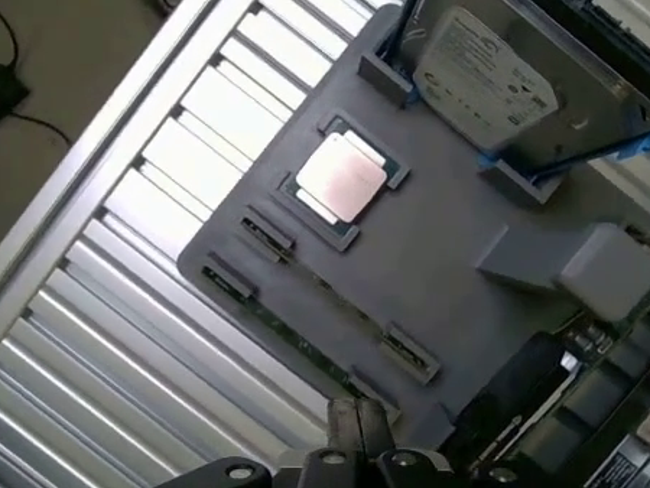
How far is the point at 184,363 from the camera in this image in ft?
1.16

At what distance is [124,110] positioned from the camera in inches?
13.72

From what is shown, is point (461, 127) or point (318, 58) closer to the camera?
point (461, 127)

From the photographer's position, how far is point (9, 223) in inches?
46.42

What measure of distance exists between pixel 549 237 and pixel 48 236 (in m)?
0.29

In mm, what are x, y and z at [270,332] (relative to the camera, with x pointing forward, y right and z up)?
(347, -33, -54)

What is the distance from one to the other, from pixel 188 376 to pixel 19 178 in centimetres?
102.0

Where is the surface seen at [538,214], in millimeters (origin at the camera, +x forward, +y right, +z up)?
(341, 126, 18)

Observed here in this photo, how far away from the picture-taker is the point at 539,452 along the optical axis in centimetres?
35.5

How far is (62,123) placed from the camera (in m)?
1.17

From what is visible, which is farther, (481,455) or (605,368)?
(605,368)

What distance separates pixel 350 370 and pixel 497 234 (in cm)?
12.0

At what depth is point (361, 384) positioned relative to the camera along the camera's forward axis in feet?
1.06

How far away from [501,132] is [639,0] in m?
0.15

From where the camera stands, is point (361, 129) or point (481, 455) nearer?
point (481, 455)

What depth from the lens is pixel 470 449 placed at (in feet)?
0.92

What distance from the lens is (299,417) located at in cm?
35.2

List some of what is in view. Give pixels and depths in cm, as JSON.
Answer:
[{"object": "hard drive", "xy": [486, 59], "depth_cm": 23.9}, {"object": "ram", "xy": [293, 338], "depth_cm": 34.0}, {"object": "grey holder", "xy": [455, 322], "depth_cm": 34.2}]
